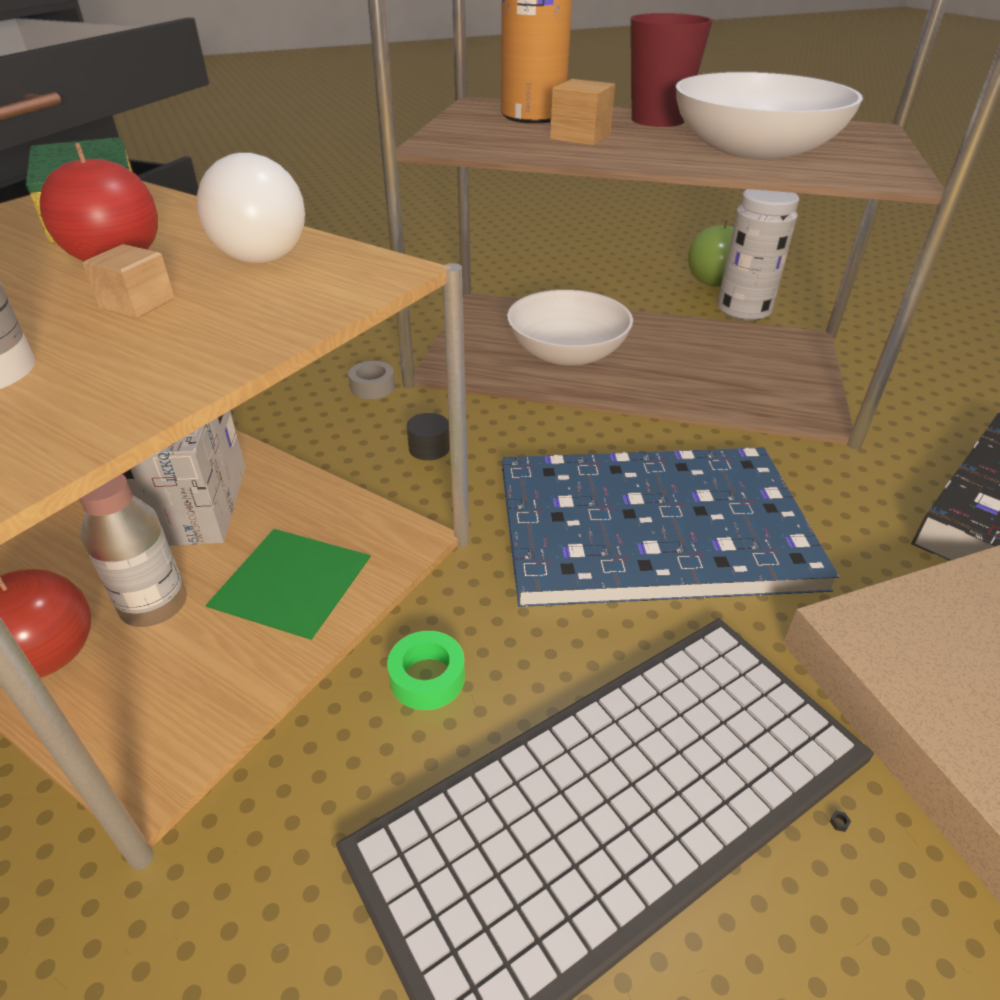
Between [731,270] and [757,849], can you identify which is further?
[731,270]

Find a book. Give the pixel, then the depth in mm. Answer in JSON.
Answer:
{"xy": [657, 528], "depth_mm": 603}

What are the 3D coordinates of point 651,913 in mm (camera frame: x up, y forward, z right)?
(-214, 381, 79)

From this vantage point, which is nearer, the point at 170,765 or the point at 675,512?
the point at 170,765

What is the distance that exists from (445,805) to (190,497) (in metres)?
0.31

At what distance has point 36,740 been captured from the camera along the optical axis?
0.46 meters

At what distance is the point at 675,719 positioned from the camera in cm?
46.9

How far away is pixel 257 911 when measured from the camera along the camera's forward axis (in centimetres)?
39.3

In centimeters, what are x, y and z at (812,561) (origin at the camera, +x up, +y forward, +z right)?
(-4.8, 57.5, 24.4)

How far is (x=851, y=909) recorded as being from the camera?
1.298ft

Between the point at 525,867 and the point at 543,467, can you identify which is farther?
the point at 543,467

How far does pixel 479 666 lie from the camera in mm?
516

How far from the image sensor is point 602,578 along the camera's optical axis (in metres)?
0.56

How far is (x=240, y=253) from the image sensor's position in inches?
17.33

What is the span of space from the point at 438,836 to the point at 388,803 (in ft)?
0.15

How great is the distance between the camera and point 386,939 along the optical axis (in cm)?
37.1

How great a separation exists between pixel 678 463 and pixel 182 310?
1.423 ft

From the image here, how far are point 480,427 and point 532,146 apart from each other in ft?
0.87
